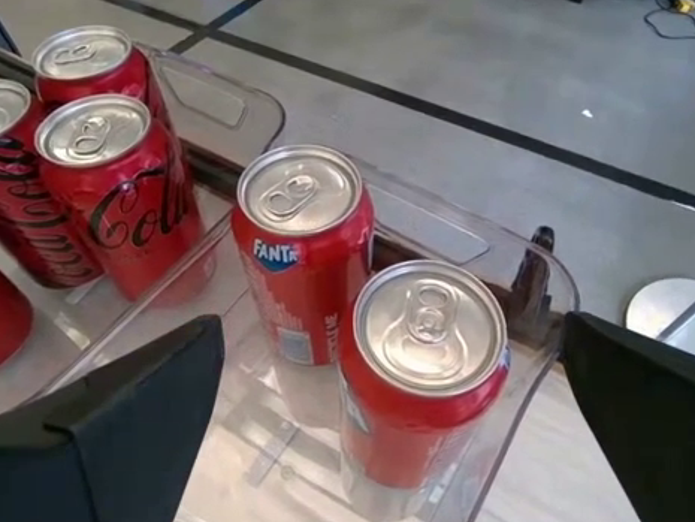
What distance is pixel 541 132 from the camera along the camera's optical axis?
5.727ft

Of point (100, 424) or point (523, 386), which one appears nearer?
point (100, 424)

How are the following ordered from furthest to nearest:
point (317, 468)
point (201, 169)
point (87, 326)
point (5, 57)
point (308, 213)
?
point (5, 57) → point (201, 169) → point (87, 326) → point (317, 468) → point (308, 213)

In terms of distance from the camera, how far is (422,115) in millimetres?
1801

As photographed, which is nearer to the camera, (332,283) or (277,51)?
(332,283)

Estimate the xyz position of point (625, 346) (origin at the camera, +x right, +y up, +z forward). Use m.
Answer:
(0.051, -0.016, 0.088)

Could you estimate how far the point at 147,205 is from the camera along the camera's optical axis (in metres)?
0.25

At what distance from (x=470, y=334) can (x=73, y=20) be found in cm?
272.0

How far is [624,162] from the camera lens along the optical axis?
5.426 ft

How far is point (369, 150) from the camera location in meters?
1.69

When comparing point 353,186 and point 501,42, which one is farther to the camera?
point 501,42

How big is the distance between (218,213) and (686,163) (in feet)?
5.99

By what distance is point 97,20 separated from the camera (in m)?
2.25

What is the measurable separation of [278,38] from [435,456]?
223.8 cm

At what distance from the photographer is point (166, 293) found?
300mm

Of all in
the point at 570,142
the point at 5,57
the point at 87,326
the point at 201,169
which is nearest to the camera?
the point at 87,326

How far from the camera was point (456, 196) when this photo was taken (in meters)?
1.56

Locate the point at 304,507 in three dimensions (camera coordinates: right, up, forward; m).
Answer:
(-0.023, -0.131, 0.257)

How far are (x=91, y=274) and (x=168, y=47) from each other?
6.928ft

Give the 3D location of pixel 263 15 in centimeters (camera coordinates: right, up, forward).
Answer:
(-39.3, 115.2, 226.4)

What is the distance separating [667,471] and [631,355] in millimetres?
19

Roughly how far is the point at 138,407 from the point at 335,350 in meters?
0.21

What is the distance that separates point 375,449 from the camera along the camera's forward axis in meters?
0.21
